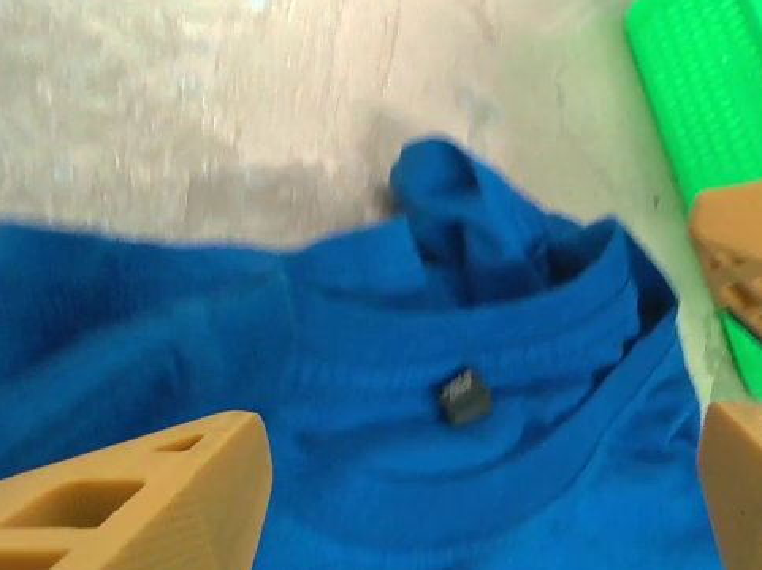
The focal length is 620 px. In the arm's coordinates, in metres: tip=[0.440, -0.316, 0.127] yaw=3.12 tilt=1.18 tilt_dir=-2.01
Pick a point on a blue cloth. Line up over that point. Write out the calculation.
Blue cloth: pixel (108, 339)
Where the gripper would land: (190, 491)
Gap right in the image: about -0.037 m
Gap up in the image: about 0.024 m
Image right, in the arm's axes = (cos(yaw), sin(yaw)) = (cos(3.12), sin(3.12)) = (-1.000, 0.022)
Image up, in the arm's axes = (-sin(yaw), cos(yaw)) = (-0.022, -1.000)
Move = gap right * image right + gap up * image up = -0.037 * (-1.000, 0.022) + 0.024 * (-0.022, -1.000) = (0.036, -0.025) m
New position = tip + move = (0.440, -0.316) + (0.036, -0.025) = (0.476, -0.341) m
Distance to move = sqrt(0.036^2 + (-0.025)^2) = 0.044 m
Lined up before moving (within 0.02 m)? 0.044 >= 0.02, so no
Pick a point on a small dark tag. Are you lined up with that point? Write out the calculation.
Small dark tag: pixel (464, 398)
Where the gripper would land: (190, 491)
Gap right in the image: about 0.059 m
Gap up in the image: about 0.028 m
Image right, in the arm's axes = (cos(yaw), sin(yaw)) = (cos(3.12), sin(3.12)) = (-1.000, 0.022)
Image up, in the arm's axes = (-sin(yaw), cos(yaw)) = (-0.022, -1.000)
Move = gap right * image right + gap up * image up = 0.059 * (-1.000, 0.022) + 0.028 * (-0.022, -1.000) = (-0.060, -0.027) m
New position = tip + move = (0.440, -0.316) + (-0.060, -0.027) = (0.380, -0.343) m
Distance to move = sqrt((-0.060)^2 + (-0.027)^2) = 0.066 m
Lined up (within 0.02 m)? 0.066 >= 0.02, so no
